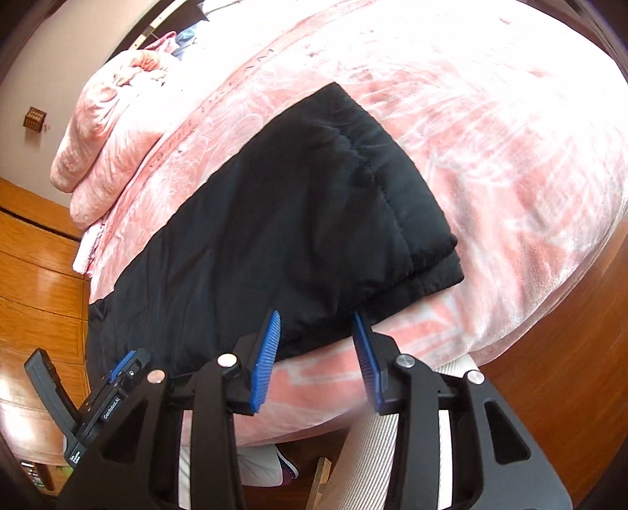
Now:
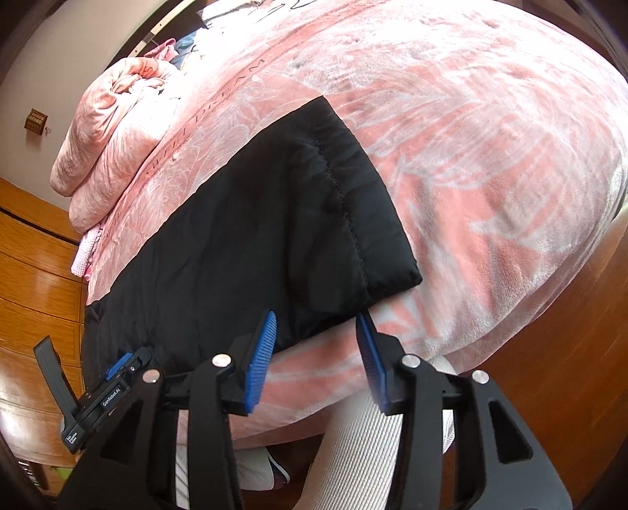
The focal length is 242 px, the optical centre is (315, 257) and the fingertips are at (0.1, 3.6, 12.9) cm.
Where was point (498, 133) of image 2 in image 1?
[525, 131]
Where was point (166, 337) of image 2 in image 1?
[176, 334]
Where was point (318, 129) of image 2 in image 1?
[337, 112]
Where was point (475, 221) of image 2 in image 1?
[509, 218]
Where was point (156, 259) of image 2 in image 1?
[166, 253]
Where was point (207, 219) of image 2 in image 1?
[220, 208]
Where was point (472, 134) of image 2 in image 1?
[501, 131]
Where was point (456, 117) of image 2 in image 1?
[484, 113]
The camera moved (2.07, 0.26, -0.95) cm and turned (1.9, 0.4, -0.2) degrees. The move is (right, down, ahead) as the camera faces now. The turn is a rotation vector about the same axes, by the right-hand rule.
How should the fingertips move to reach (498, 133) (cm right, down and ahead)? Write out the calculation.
In image 1: (525, 131)
Lens distortion: too large to triangulate
Depth ≈ 12.2 cm
Right of the camera ≈ 13.6 cm
Down from the camera ≈ -9.2 cm
Offset = (right, down, depth) - fingertips = (13.6, -9.2, 12.2) - (0.1, 3.6, 12.9) = (13.5, -12.8, -0.7) cm
Would closing now pinch that exact spot? no
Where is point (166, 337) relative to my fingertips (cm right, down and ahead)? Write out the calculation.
In image 1: (176, 334)
Lens distortion: too large to triangulate
Depth ≈ 20.2 cm
Right of the camera ≈ -15.1 cm
Down from the camera ≈ 8.2 cm
Offset = (right, down, depth) - fingertips = (-15.1, 8.2, 20.2) - (0.1, 3.6, 12.9) = (-15.2, 4.6, 7.3) cm
Would closing now pinch that exact spot? no
